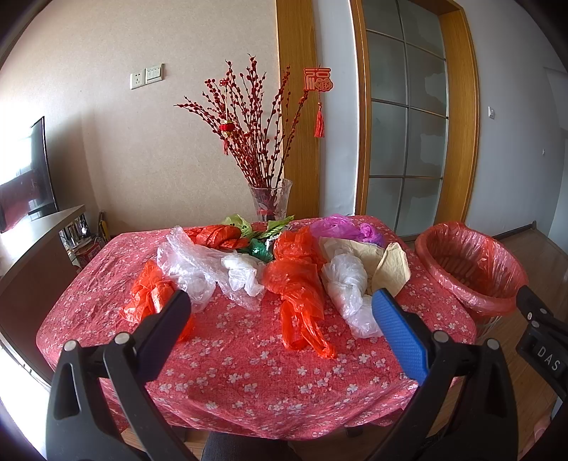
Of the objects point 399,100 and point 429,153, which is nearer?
point 399,100

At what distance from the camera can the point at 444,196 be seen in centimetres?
139.3

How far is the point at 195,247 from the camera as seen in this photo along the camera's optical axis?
33.3 centimetres

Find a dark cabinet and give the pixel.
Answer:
(32, 255)

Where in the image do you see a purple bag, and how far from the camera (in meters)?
(341, 227), 0.365 meters

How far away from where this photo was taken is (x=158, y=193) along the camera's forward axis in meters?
0.916

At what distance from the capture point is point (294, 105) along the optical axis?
804mm

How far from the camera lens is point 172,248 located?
30.7cm

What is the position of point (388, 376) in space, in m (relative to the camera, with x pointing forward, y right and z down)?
(0.166, 0.108, 0.148)

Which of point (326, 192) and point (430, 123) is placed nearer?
point (326, 192)

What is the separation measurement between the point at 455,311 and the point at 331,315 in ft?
0.613

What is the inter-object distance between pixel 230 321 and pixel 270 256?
0.122 m

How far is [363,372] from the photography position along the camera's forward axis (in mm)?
177

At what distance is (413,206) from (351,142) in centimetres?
93.3

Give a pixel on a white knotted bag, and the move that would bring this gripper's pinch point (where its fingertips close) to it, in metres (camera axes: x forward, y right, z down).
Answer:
[350, 287], offset (0.120, 0.083, 0.033)

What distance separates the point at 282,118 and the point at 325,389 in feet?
2.995

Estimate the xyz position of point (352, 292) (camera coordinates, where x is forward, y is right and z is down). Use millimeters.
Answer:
(244, 83, 72)

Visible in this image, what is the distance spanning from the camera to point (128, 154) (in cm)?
80.0

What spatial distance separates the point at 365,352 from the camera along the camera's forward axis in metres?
0.199

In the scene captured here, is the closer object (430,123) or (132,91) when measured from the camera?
(132,91)

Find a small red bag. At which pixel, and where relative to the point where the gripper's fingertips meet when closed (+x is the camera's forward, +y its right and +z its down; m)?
(151, 294), offset (0.117, -0.177, 0.050)

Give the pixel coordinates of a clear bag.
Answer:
[192, 266]

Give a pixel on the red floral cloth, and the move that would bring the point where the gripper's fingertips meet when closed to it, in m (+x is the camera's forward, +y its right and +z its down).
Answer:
(249, 369), offset (0.056, -0.033, 0.104)
